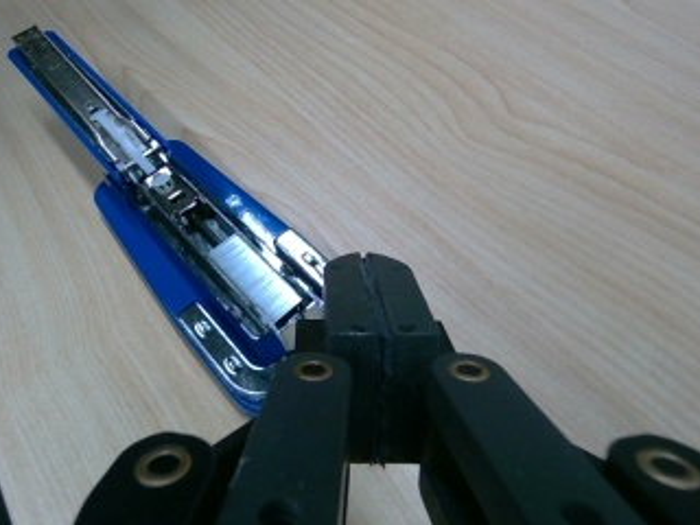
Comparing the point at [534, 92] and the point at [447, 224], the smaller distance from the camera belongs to the point at [447, 224].
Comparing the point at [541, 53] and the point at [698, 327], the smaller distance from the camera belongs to the point at [698, 327].
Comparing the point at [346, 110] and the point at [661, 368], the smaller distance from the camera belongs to the point at [661, 368].
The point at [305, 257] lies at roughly 170 millimeters from the camera.
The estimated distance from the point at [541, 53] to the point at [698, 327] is 152 millimeters.
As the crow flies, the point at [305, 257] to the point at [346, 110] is 97 millimeters.
